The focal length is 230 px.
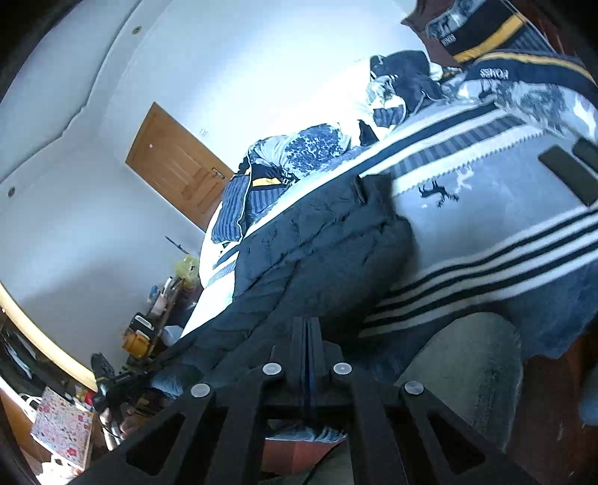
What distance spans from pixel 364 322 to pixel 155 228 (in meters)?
2.81

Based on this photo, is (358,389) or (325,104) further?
(325,104)

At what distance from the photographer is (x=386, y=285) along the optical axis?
0.34m

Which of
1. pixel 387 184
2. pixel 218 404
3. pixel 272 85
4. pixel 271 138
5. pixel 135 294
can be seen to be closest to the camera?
pixel 218 404

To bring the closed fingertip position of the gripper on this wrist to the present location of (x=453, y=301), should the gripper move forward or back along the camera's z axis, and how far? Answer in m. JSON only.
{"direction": "forward", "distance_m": 0.125}

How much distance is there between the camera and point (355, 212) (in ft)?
1.57

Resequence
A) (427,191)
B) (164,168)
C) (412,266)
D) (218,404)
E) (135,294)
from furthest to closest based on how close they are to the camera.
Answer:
1. (164,168)
2. (135,294)
3. (427,191)
4. (412,266)
5. (218,404)

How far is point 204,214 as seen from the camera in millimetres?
2728

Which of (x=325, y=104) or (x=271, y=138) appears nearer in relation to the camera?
(x=271, y=138)

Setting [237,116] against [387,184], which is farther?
[237,116]

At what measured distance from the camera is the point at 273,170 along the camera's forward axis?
1.19 m

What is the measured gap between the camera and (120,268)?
1.85 meters

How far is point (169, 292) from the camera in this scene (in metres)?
1.83

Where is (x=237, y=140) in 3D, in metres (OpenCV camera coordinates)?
(-0.656, -1.205, 2.011)

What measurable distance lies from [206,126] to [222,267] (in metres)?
1.71

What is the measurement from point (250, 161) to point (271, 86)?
1.04m

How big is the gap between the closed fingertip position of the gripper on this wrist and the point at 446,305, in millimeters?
231

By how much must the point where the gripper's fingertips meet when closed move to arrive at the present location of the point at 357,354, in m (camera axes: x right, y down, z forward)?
(0.078, 0.100, 0.179)

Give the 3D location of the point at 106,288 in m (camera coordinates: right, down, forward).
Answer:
(-1.965, 0.271, 1.659)

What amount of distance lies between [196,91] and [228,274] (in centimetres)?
197.7

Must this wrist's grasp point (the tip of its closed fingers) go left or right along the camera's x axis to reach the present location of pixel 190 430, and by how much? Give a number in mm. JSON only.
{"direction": "left", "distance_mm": 36}

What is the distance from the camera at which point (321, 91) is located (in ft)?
5.24

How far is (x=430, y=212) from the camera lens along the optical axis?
374 millimetres

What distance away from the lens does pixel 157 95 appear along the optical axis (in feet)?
5.21

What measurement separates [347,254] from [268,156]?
96.9 centimetres

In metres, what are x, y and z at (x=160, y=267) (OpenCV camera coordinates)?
(-1.628, 0.075, 2.260)

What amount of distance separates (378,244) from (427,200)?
147 mm
